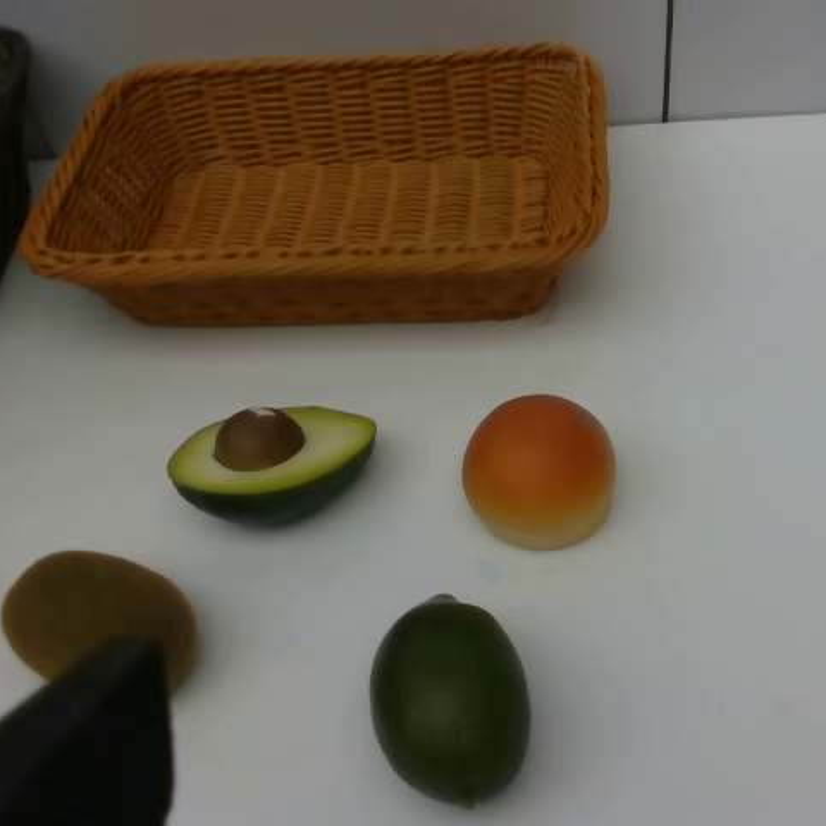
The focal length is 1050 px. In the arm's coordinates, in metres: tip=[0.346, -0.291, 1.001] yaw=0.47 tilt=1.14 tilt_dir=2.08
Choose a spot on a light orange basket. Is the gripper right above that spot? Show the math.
Light orange basket: at (327, 284)
Going straight down, the gripper lands: below the picture
Error right in the picture ≈ -0.090 m
Error up in the picture ≈ 0.344 m
Picture right, in the arm's axes = (cos(yaw), sin(yaw)) = (cos(0.47), sin(0.47)) = (0.892, 0.453)
Picture up, in the arm's axes = (-sin(yaw), cos(yaw)) = (-0.453, 0.892)
Move = error right * picture right + error up * picture up = -0.090 * (0.892, 0.453) + 0.344 * (-0.453, 0.892) = (-0.236, 0.266) m
Target = tip + move = (0.346, -0.291) + (-0.236, 0.266) = (0.110, -0.025) m
Distance to move = sqrt((-0.236)^2 + 0.266^2) = 0.356 m
Lined up (within 0.02 m)? 0.356 >= 0.02, so no
